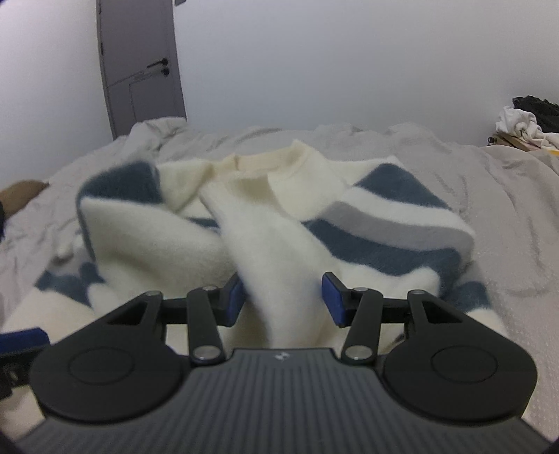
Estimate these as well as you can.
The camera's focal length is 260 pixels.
Range to the spot at (265, 151) in cm?
=> 56.5 cm
From the camera's point of view, which is nearer: the spot at (220, 171) or the spot at (356, 174)?
=> the spot at (356, 174)
the spot at (443, 23) or the spot at (474, 263) nearer to camera
=> the spot at (474, 263)
Tell me how far into the scene the spot at (471, 242) sits, measured from the camera. Give it in cm.
=> 18.9 cm
how far away is the spot at (415, 80) from the camera in this shot
Give it in cm.
=> 83.4 cm
